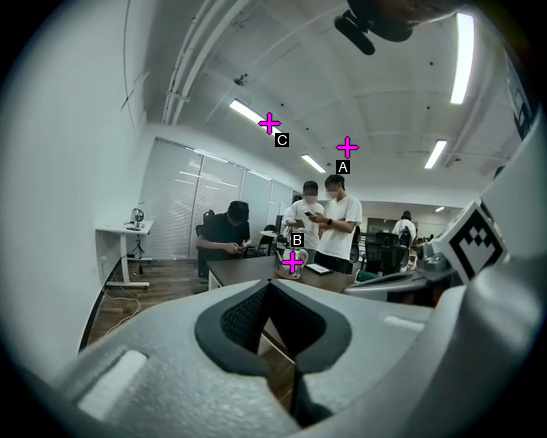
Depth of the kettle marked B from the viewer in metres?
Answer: 0.74 meters
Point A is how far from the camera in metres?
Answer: 3.62 meters
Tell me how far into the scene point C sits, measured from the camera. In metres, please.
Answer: 2.13 meters
